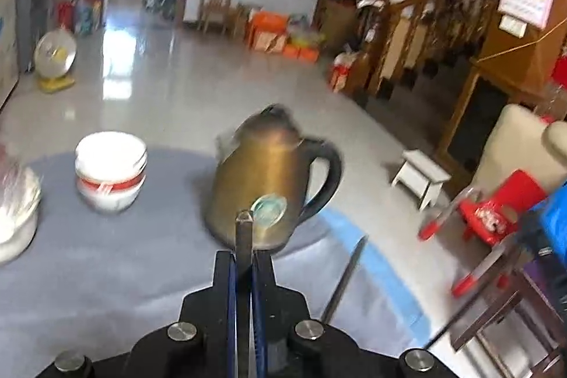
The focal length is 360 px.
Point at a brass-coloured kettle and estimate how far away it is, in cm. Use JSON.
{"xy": [265, 164], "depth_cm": 50.9}
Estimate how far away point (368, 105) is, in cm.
301.8
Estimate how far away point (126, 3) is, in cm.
426.5
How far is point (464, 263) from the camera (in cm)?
152.2
